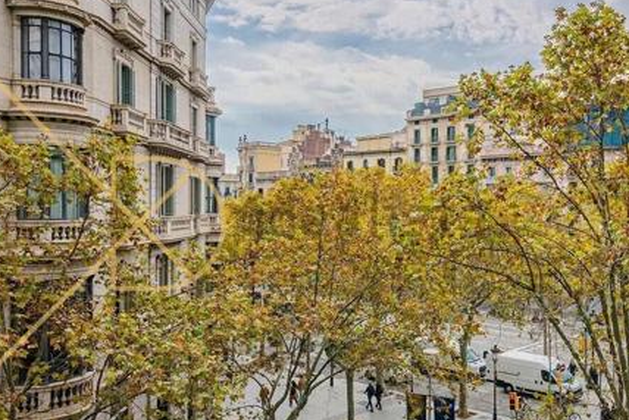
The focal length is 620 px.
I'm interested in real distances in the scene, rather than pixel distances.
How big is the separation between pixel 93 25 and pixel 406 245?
1220cm

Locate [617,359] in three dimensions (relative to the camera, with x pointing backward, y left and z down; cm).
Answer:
(-1009, -515, 254)

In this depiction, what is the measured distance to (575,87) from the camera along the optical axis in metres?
10.4

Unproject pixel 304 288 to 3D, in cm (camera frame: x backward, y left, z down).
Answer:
(-1867, 26, 237)

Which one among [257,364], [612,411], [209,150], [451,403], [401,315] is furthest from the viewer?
[209,150]

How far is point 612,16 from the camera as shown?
1005 cm

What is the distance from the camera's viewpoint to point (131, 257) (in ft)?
67.9

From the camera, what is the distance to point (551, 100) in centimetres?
1060

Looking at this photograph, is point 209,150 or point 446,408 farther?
point 209,150

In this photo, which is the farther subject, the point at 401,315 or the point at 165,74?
the point at 165,74

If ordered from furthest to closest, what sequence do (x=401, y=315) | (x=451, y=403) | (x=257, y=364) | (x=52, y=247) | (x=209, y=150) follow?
1. (x=209, y=150)
2. (x=451, y=403)
3. (x=401, y=315)
4. (x=257, y=364)
5. (x=52, y=247)

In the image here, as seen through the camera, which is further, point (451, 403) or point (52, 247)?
point (451, 403)

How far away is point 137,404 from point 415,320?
962cm

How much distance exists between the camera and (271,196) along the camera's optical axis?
85.4ft

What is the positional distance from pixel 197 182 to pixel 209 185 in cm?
253

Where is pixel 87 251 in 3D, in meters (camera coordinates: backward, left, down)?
(-12.74, 4.48, 0.84)

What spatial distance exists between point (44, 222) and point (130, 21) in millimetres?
7897

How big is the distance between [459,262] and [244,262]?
7501mm

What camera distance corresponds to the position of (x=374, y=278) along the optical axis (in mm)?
18041

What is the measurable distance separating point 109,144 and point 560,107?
8324mm

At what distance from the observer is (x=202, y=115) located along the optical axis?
3044cm

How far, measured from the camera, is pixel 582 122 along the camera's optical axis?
35.4ft

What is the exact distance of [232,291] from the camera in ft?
47.2
